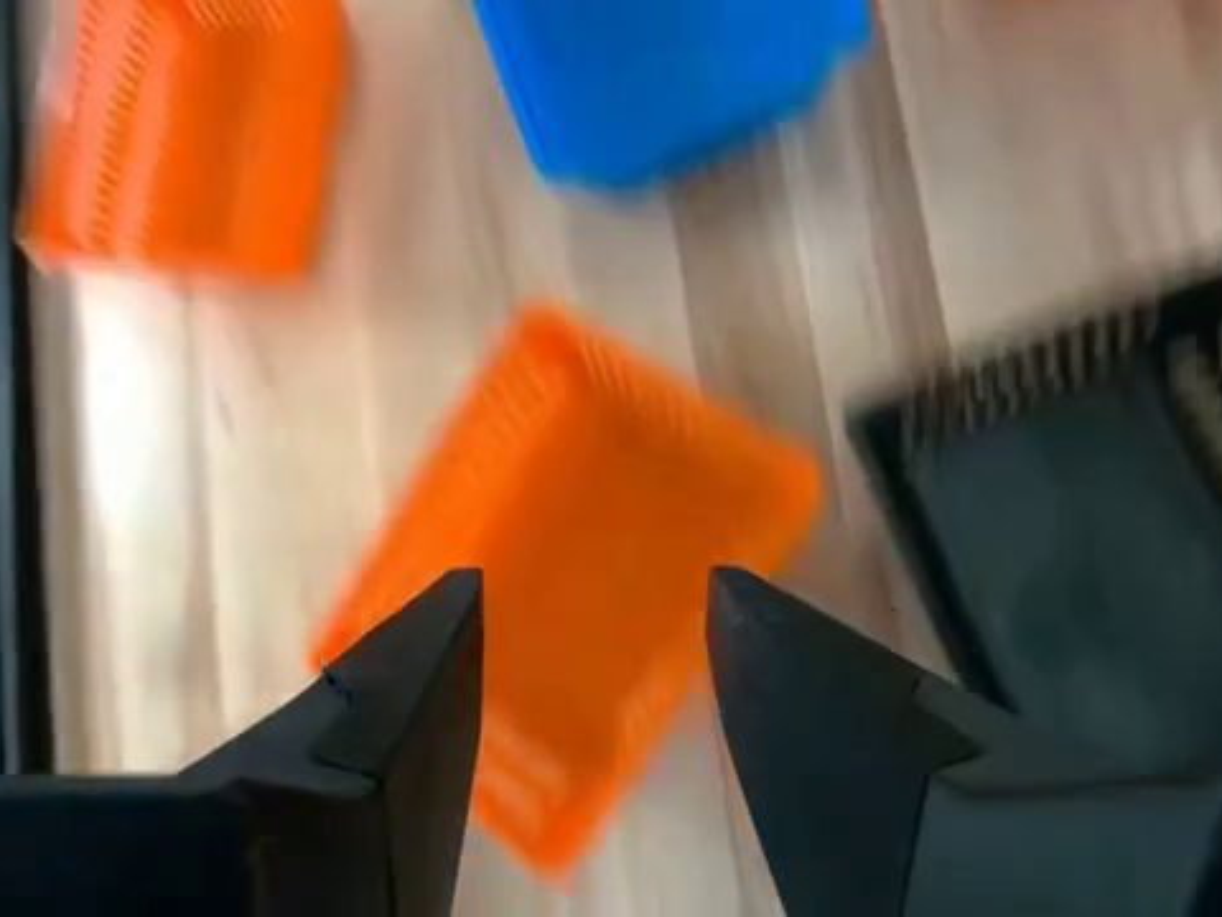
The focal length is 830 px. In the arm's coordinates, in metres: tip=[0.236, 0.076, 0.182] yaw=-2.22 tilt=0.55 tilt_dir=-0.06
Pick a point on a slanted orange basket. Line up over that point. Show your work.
Slanted orange basket: pixel (563, 574)
Going straight down, the gripper lands at: (739, 570)
Gap right in the picture: about -0.066 m
Gap up in the picture: about -0.002 m
Picture right, in the arm's axes = (cos(yaw), sin(yaw)) = (cos(-2.22), sin(-2.22)) = (-0.605, -0.797)
Picture up, in the arm's axes = (-sin(yaw), cos(yaw)) = (0.797, -0.605)
Move = gap right * picture right + gap up * picture up = -0.066 * (-0.605, -0.797) + (-0.002) * (0.797, -0.605) = (0.038, 0.054) m
Goal = tip + move = (0.236, 0.076) + (0.038, 0.054) = (0.274, 0.130) m
Distance to move = sqrt(0.038^2 + 0.054^2) = 0.066 m
Lined up already (within 0.02 m)? 0.066 >= 0.02, so no
